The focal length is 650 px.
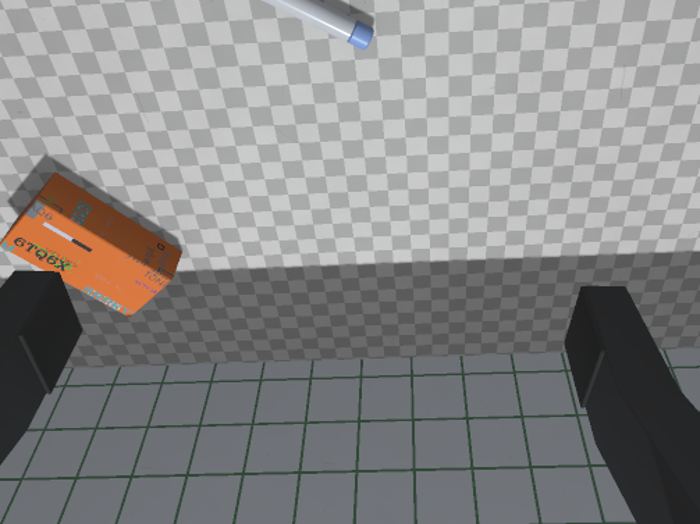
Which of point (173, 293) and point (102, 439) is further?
point (102, 439)

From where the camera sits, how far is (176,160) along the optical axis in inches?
16.14

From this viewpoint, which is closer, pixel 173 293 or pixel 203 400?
pixel 173 293

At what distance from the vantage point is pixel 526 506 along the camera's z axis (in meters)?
0.56

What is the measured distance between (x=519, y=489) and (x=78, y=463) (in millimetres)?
417

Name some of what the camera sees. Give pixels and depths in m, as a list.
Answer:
- box [92, 246]: 0.423 m

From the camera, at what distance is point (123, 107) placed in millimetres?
386

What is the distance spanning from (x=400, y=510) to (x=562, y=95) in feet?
1.27

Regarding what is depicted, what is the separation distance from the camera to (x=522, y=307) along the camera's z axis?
0.49 metres

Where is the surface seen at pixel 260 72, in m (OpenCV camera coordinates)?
(-0.050, -0.107, 0.365)

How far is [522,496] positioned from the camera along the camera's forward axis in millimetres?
572

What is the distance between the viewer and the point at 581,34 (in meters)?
0.34

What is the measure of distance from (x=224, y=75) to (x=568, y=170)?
0.708 ft

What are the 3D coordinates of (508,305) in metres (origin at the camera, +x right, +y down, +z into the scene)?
(0.120, 0.033, 0.485)

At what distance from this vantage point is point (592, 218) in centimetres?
42.4

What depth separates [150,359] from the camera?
54.9 centimetres

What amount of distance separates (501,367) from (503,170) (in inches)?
12.88

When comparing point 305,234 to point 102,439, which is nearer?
point 305,234
